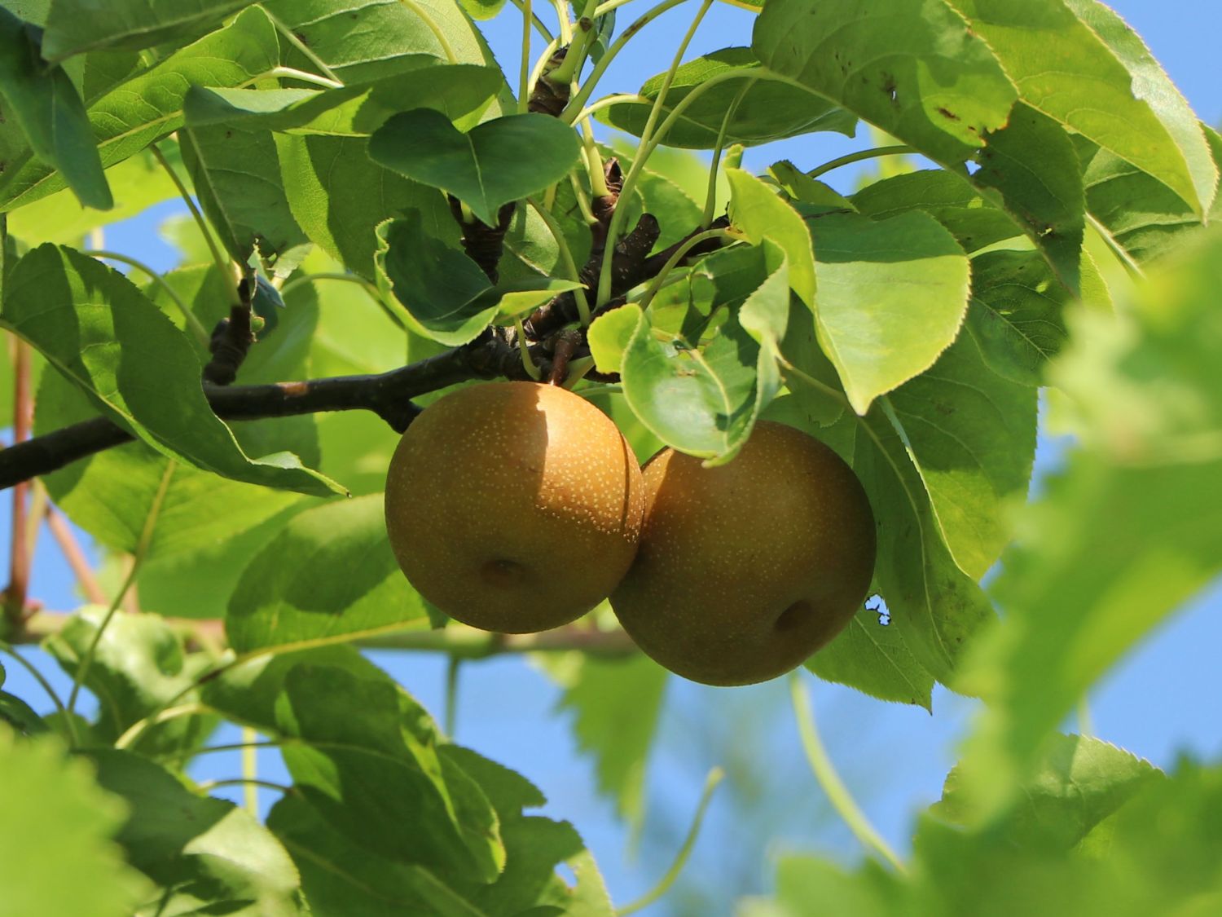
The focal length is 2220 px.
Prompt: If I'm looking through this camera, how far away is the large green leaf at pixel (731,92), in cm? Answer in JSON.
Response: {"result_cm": 68.7}

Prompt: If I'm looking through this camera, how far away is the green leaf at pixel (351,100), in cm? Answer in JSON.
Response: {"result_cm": 61.3}

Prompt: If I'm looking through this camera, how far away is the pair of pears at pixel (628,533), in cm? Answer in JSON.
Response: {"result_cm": 61.0}

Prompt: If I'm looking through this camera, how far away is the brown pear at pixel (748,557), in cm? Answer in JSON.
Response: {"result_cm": 61.1}

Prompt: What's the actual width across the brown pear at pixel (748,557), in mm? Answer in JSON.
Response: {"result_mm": 76}

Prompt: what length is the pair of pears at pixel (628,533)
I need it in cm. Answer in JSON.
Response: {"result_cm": 13.5}

